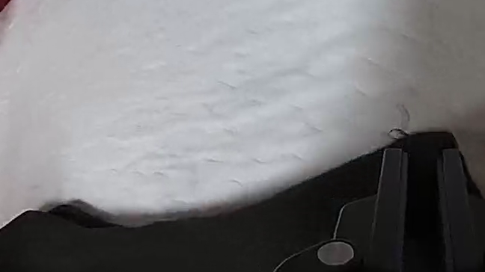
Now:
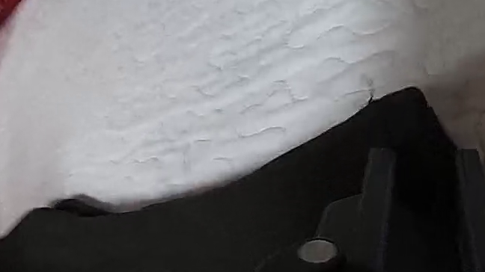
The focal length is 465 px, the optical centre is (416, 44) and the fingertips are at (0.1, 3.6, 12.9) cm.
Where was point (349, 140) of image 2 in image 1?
[369, 166]
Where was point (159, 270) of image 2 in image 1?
out of view
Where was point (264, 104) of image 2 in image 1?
[279, 130]
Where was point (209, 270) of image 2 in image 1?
out of view
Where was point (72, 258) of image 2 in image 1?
[70, 267]
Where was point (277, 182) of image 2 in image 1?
[294, 209]
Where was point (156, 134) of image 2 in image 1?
[161, 147]
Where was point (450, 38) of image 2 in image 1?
[478, 80]
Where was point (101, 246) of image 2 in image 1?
[102, 258]
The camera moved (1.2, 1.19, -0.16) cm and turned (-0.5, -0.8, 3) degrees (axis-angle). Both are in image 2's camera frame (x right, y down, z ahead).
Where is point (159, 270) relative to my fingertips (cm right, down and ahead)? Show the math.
Match in image 1: out of view, so can't triangulate
Estimated depth ≈ 17.7 cm
Right of the camera ≈ -12.2 cm
Down from the camera ≈ 10.8 cm
Offset = (right, down, depth) - fingertips = (-12.2, 10.8, 17.7) - (0.1, 3.6, 12.9) = (-12.3, 7.2, 4.8) cm
Would the fingertips close on that exact spot? no
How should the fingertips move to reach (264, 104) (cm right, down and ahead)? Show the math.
Match in image 1: (279, 130)
Lens distortion: small
Corrected for the turn = (279, 130) rotated by (0.5, 0.8, -3) degrees = (291, 132)
Parallax in y = 132 - 104 = 28 px
Pixels from centre = 132 - 44 = 88 px
Depth = (focal length * move down - pixels from centre * move ahead) / parallax = (465 * 1.19 - 88 * (-0.16)) / 28 = (553.35 - (-14.08)) / 28 = 567.43 / 28 = 20.3 cm
Right of the camera ≈ -6.9 cm
Down from the camera ≈ 2.8 cm
Offset = (right, down, depth) - fingertips = (-6.9, 2.8, 20.3) - (0.1, 3.6, 12.9) = (-7.0, -0.8, 7.4) cm
Would the fingertips close on that exact spot? no
